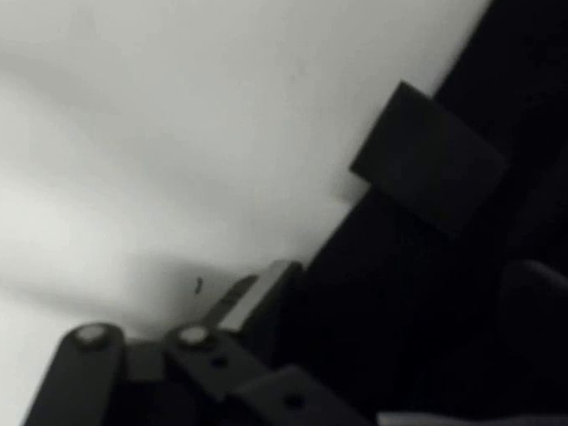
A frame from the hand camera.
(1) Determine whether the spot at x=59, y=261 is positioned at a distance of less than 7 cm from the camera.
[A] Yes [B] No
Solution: [B]
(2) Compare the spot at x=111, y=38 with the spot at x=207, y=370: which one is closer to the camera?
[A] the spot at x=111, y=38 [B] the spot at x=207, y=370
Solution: [B]
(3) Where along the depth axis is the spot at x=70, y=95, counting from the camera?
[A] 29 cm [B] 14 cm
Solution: [B]
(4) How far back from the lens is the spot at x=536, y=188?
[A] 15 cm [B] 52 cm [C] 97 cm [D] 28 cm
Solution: [A]
